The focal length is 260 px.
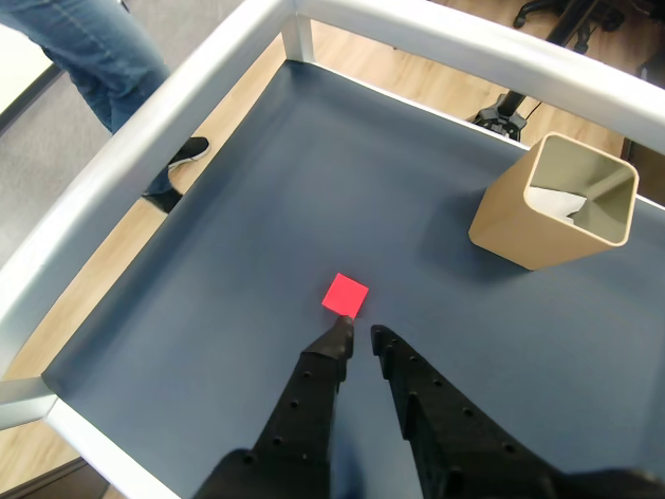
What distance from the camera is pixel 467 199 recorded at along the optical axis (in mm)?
230

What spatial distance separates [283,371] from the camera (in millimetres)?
189

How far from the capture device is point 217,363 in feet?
0.622

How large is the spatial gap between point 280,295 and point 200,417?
0.326ft

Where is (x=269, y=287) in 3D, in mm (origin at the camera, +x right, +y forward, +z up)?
(-51, 206, -30)

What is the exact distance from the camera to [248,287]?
0.206 metres

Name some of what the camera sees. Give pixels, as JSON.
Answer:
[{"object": "silver metal rail", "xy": [153, 144]}]

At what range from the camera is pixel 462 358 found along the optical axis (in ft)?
0.635

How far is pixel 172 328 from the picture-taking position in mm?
195

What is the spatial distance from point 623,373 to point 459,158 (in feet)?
0.678

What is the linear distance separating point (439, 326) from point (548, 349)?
8.1 cm

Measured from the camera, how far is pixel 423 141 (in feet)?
0.808

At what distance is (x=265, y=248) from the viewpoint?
0.215 m

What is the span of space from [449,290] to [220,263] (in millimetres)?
185

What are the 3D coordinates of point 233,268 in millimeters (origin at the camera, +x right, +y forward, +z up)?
(-81, 210, -15)
